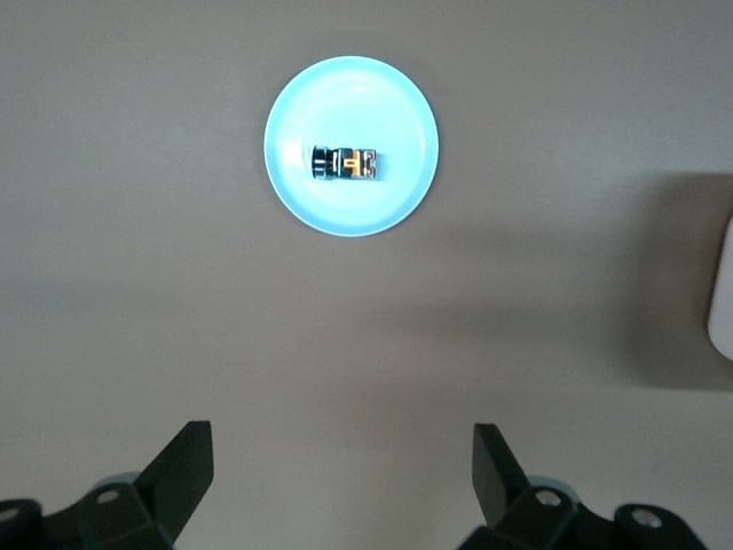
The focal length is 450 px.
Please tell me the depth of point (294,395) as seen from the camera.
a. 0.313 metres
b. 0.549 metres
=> b
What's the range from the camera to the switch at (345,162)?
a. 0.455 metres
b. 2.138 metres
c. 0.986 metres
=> a
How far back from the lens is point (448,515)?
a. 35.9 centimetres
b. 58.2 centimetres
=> b
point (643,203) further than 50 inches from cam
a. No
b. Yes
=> a
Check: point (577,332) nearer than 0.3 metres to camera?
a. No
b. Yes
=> a
